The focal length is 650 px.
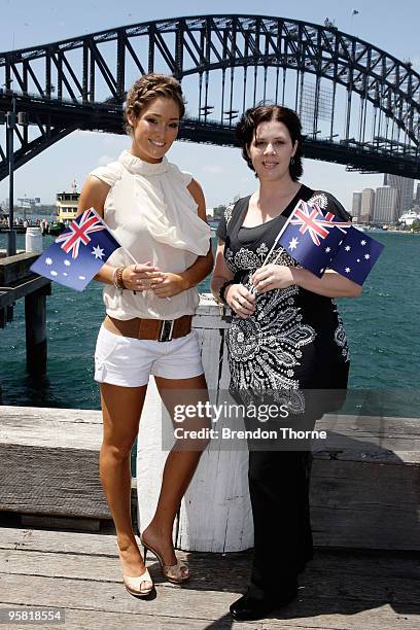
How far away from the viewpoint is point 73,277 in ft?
6.93

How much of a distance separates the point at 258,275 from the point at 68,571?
1172mm

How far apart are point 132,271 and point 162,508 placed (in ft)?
2.81

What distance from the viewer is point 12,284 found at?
10.7m

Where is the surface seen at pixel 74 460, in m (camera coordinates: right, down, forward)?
(-0.50, 0.53, 2.38)

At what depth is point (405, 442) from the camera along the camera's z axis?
8.08 feet

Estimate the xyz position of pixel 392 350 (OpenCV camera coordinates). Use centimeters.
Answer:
(480, 93, 1702)

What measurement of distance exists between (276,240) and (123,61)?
56639 millimetres

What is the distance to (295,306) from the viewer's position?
2047 mm

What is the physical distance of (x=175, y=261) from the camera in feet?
7.00

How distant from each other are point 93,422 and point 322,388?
1.00m

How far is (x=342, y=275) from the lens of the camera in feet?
6.77

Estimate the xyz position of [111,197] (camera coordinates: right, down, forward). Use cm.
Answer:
(-32, -38, 209)

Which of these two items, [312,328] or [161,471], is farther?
[161,471]

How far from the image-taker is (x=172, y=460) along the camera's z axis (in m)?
2.25

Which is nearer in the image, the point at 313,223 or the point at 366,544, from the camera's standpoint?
the point at 313,223

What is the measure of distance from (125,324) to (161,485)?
644 millimetres

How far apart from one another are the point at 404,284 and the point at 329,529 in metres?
33.9

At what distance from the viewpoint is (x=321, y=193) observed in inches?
82.9

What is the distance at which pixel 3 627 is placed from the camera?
1.88 metres
